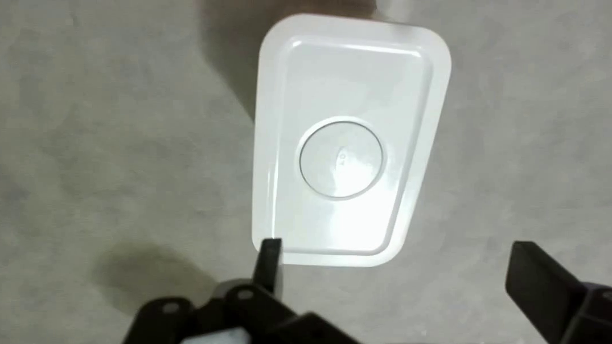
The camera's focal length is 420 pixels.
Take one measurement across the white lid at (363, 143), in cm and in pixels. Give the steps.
Real span ~ 10.5 cm
Endpoints: (255, 135), (430, 149)
Apparent span = sqrt((430 - 255)**2 + (149 - 135)**2) = 176 px
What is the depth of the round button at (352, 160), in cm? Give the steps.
Real span ~ 5.0 cm
Endpoints: (300, 160), (382, 160)
Apparent span = 382 - 300 = 82 px
Depth = focal length * real span / apparent span = 420 * 5.0 / 82 = 25.6 cm
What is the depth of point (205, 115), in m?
0.40
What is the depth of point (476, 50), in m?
0.39
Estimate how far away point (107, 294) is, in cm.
50.9
